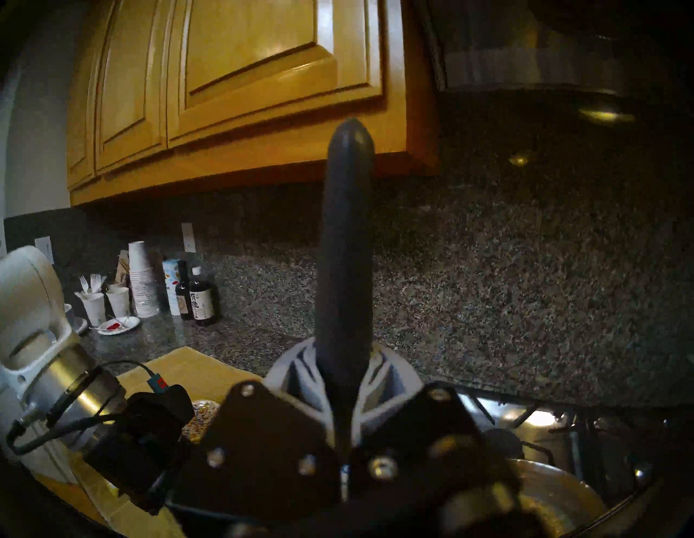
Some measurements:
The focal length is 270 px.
1. Report the point-to-point distance between the spot at (515, 58) and the spot at (292, 294). Give it in inches.
29.0 in
2. Report the point-to-point distance between the spot at (191, 428) and the spot at (202, 152). Give it in inches.
19.6 in
3. Report the point-to-point distance between the spot at (526, 365) and the spot at (131, 262). Give it in inches.
50.3 in
4. In this photo, does the spot at (202, 152) lie less than 30 in from the point the shot was taken from? Reply YES or NO.
YES
